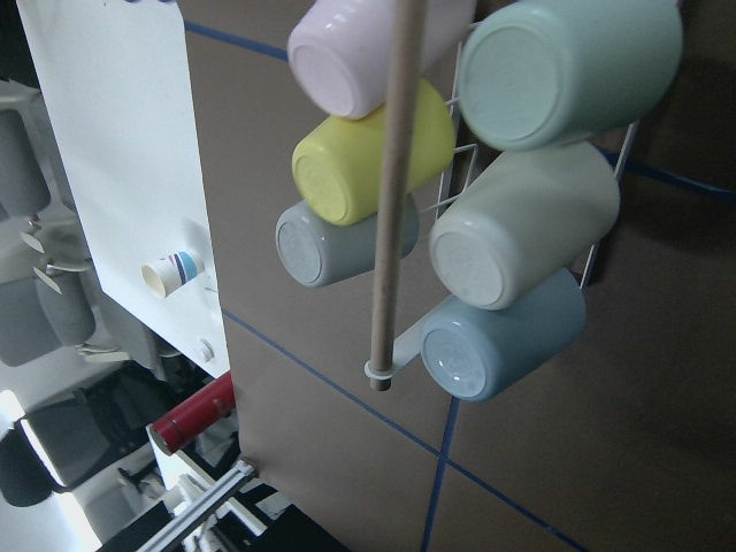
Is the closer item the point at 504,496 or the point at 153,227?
the point at 504,496

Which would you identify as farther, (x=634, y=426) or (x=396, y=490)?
(x=396, y=490)

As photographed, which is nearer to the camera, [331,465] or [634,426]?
[634,426]

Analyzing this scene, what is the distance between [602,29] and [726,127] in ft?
0.464

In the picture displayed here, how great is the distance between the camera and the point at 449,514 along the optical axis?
2.319ft

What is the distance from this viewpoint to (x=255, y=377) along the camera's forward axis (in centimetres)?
88.7

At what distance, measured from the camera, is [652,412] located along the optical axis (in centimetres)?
42.3

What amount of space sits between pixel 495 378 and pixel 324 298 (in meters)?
0.377

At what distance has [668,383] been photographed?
0.401m

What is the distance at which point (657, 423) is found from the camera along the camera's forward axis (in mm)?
424

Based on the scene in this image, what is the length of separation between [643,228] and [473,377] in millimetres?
168

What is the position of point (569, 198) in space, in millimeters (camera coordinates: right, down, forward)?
(99, -40, 264)

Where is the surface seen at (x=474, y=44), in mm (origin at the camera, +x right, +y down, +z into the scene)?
(45, -99, 226)

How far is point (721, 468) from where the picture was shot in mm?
406

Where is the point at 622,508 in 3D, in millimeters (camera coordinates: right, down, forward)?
(236, 213, 495)

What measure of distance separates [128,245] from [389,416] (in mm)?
852

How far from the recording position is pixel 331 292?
0.625m

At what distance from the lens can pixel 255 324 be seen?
79.2 cm

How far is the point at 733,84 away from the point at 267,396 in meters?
0.769

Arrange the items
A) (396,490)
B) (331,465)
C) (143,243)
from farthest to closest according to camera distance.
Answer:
(143,243), (331,465), (396,490)

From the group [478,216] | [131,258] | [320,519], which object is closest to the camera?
[478,216]

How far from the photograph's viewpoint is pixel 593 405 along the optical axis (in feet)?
1.500

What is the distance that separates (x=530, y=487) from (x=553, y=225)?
0.402 meters
